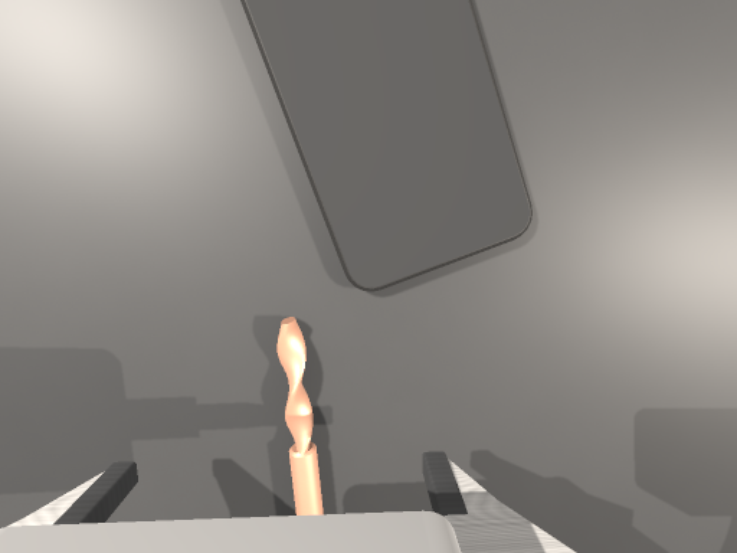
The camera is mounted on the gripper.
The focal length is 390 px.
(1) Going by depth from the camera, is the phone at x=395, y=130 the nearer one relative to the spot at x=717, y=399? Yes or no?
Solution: yes
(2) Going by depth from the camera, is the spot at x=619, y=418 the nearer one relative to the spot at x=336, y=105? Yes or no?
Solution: no
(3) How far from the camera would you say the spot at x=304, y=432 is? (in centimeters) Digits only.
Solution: 15.5
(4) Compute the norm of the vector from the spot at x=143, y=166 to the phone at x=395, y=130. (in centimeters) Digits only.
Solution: 9.6
